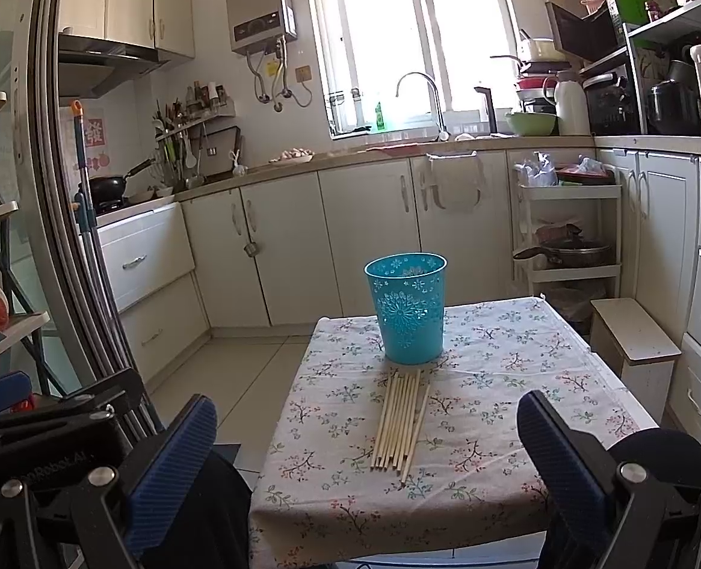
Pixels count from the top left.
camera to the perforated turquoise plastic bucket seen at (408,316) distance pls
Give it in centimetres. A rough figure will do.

approx. 57 cm

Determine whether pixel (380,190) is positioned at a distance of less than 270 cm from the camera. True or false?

true

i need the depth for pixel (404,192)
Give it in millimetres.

approx. 1402 mm

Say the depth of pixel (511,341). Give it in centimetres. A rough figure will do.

approx. 60 cm

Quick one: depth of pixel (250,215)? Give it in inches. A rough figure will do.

approx. 62 in

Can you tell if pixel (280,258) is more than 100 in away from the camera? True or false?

false

